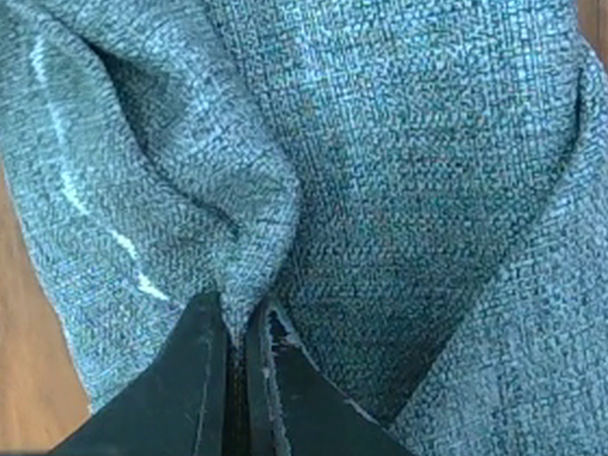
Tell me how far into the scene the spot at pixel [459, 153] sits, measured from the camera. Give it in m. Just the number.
0.130
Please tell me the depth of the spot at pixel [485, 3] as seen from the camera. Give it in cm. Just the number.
12.2
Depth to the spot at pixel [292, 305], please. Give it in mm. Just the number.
144
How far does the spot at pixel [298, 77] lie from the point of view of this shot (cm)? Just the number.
13.3
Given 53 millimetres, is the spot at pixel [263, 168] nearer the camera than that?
nope
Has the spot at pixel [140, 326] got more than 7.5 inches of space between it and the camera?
nope
